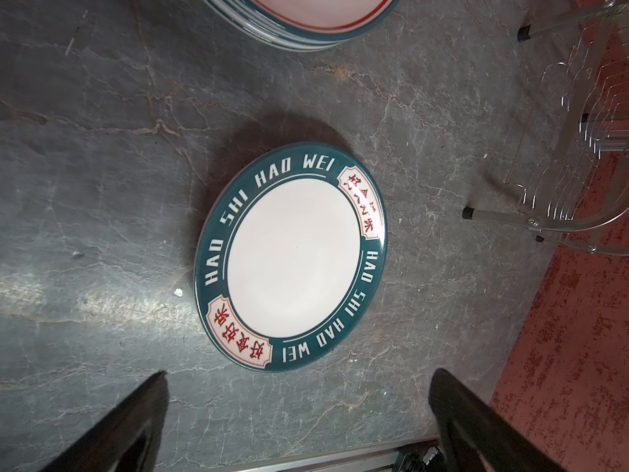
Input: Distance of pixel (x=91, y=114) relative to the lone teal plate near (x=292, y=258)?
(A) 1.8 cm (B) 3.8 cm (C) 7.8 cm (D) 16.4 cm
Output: (D) 16.4 cm
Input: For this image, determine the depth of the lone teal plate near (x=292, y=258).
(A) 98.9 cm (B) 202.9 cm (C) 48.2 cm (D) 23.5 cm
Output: (D) 23.5 cm
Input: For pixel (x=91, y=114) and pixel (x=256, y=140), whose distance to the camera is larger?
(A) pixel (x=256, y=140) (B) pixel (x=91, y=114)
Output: (A) pixel (x=256, y=140)
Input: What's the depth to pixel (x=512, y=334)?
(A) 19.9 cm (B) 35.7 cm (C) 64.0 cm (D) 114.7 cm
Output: (C) 64.0 cm
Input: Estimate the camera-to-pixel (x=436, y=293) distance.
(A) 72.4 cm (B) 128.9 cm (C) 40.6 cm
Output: (C) 40.6 cm
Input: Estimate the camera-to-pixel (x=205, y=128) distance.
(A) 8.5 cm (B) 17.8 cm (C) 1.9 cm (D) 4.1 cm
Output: (B) 17.8 cm
